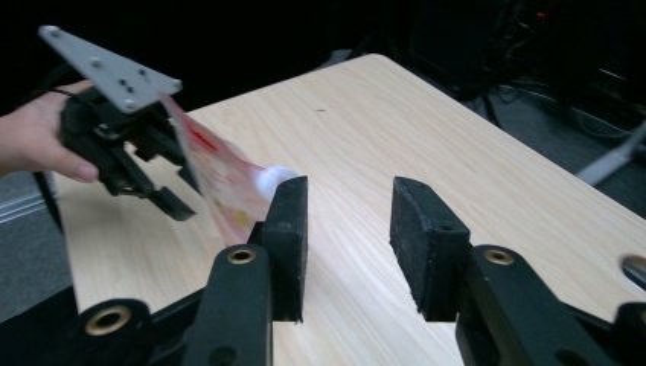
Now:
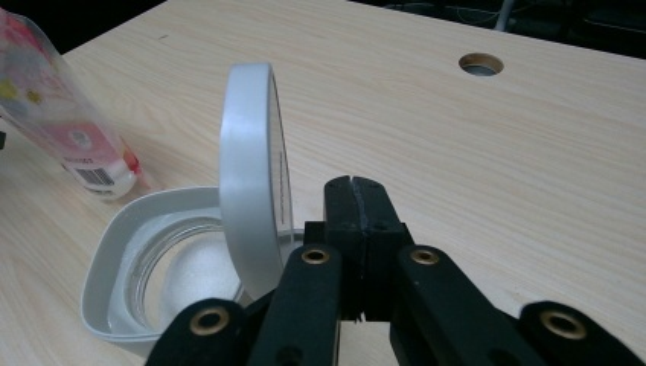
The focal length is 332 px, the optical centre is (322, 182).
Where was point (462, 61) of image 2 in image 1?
[623, 259]
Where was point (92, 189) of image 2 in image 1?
hidden
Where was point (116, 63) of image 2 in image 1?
[275, 126]
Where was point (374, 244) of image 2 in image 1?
on the gripper
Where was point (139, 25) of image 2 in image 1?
[300, 88]
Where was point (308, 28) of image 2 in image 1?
[460, 152]
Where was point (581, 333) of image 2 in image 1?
on the gripper
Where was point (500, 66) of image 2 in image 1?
out of view
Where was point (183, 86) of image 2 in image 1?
[333, 178]
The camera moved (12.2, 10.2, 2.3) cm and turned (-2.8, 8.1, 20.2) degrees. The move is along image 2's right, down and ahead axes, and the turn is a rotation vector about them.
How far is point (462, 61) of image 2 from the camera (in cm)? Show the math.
Same point in image 1: (623, 259)
Lens distortion: small
With the camera's turn undone = (623, 259) rotated by (2.8, -8.1, -20.2) degrees = (551, 146)
Parallax in x = 551 - 462 = 89 px
Pixels from centre = 551 - 322 = 229 px
Depth = (focal length · move right - pixels from centre · move ahead) / parallax = (332 · 12.2 - 229 · 2.3) / 89 = (4050.4 - 526.7) / 89 = 3523.7 / 89 = 39.6 cm
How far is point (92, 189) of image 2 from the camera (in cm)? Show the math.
Same point in image 1: hidden, so can't triangulate
Depth by eye ≈ 28.2 cm
